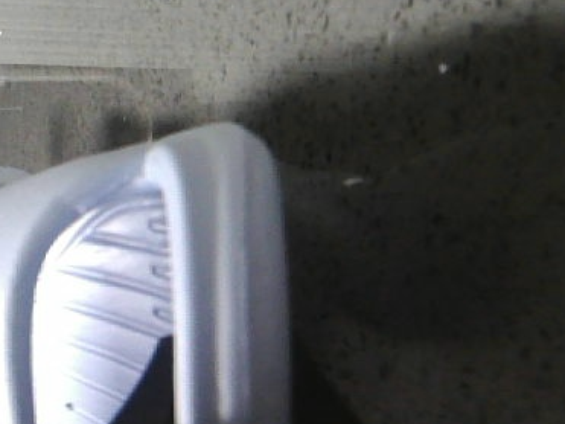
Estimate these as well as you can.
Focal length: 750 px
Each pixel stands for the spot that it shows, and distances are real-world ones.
**Distance from the spot at pixel (84, 104) to the spot at pixel (197, 238)?**
32.0 cm

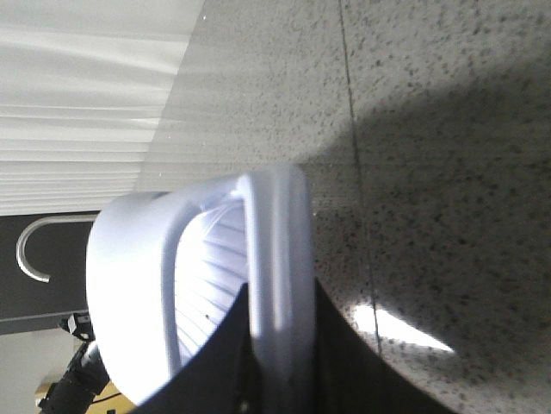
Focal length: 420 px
**Distance from the spot at pixel (188, 21) to the spot at pixel (382, 322)?**
49.8 cm

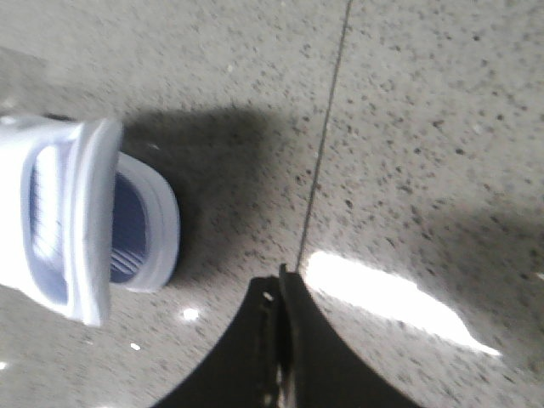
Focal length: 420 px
**Distance from the spot at pixel (450, 155) to the spot at pixel (455, 291)?**
5.2 cm

